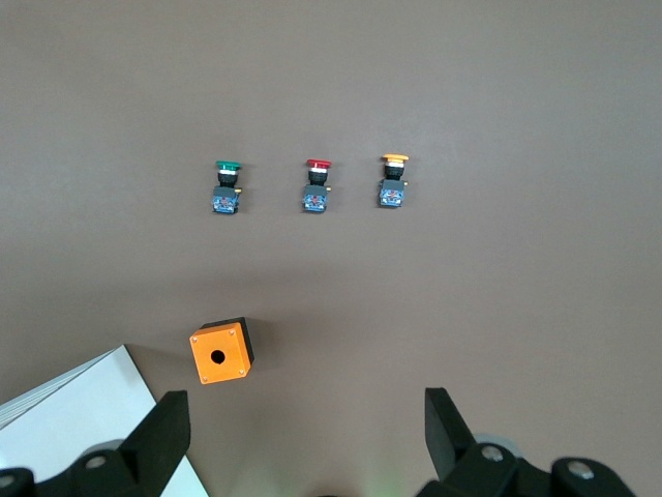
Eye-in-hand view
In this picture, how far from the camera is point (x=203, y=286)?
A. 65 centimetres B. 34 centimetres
A
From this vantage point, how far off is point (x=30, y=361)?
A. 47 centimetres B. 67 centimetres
B
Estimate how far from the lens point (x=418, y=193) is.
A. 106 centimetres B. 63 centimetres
B
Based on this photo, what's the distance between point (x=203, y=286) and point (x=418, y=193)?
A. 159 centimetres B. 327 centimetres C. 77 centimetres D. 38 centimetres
D
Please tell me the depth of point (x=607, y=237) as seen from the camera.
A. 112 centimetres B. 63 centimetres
B
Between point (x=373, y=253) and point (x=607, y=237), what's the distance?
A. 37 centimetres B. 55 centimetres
A
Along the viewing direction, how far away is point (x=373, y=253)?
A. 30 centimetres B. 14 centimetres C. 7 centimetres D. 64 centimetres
D
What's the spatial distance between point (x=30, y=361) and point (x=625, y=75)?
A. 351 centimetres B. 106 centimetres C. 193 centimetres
B
